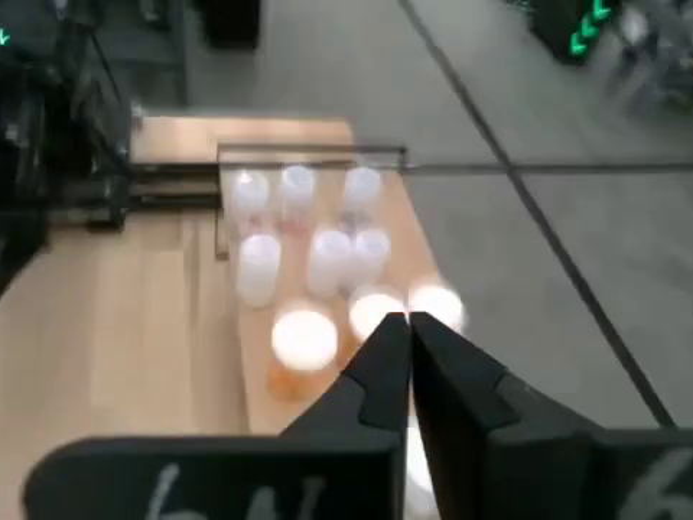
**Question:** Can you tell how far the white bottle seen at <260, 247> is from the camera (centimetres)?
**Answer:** 37.5 cm.

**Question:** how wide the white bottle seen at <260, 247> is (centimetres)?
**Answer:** 3.2 cm.

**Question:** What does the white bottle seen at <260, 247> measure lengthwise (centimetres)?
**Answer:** 6.2 cm.

